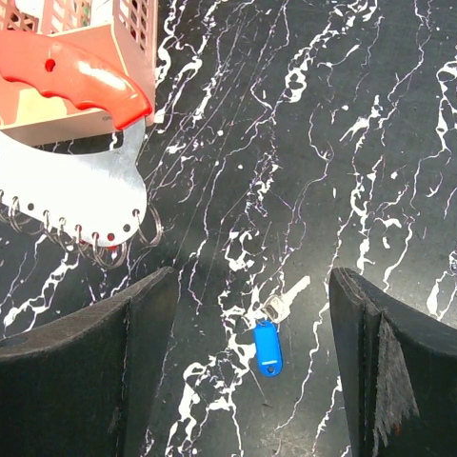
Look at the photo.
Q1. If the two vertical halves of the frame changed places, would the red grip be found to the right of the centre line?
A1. yes

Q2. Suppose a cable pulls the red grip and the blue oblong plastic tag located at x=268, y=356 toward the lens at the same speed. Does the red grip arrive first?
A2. yes

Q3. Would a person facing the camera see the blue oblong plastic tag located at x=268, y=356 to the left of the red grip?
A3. yes

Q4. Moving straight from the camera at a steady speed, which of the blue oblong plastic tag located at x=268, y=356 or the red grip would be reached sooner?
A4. the red grip

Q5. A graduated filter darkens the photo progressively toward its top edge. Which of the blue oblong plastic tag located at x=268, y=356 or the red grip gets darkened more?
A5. the red grip

